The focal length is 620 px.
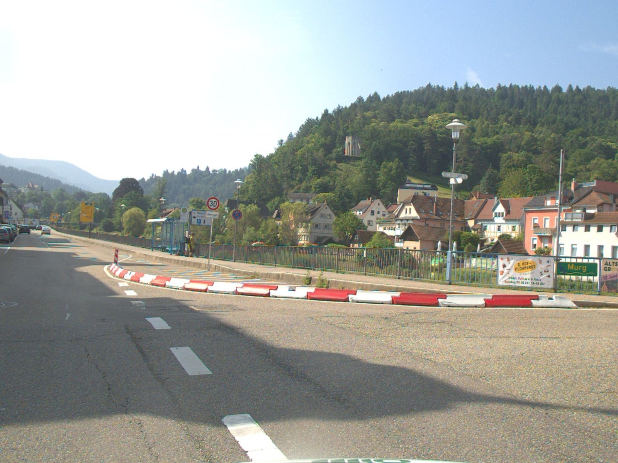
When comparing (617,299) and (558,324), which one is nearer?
(558,324)

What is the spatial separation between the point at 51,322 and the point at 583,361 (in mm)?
7587

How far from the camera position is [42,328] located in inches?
359

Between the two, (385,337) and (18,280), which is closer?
(385,337)

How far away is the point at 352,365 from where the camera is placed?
691cm

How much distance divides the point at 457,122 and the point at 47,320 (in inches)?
459

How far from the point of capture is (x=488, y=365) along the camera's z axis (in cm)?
685

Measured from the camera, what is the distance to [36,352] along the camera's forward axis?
745cm

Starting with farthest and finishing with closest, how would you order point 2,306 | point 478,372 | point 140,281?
point 140,281 → point 2,306 → point 478,372

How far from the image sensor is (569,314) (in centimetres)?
1175

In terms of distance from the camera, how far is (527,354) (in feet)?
24.7

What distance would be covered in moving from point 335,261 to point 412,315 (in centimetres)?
1163

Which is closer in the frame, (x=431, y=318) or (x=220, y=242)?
(x=431, y=318)

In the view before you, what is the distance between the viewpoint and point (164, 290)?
16.3 meters

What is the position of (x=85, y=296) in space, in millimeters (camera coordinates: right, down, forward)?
(-5004, 1387, 14175)

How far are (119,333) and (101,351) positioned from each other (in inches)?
54.7

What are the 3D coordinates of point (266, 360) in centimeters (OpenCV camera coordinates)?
(-49, 140, 712)

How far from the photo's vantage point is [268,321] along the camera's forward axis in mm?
10263

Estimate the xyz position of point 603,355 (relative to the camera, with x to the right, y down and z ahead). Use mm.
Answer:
(3613, 1456, 7569)

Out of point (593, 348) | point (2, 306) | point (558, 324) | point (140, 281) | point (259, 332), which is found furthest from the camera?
point (140, 281)

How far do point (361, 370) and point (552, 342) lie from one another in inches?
134

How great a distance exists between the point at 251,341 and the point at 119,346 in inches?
65.6

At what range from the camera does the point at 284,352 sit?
754cm
